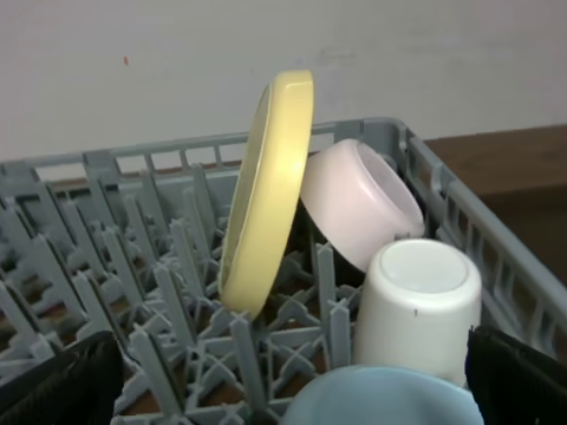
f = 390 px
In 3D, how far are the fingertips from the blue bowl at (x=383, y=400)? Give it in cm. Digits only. 8
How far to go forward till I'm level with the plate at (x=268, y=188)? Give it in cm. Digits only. 11
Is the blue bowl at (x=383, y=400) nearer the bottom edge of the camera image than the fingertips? yes
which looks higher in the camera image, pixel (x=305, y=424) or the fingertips the fingertips
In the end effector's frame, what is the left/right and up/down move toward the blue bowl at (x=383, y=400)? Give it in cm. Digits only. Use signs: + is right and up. [4, -6]
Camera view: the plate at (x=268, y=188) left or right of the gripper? left
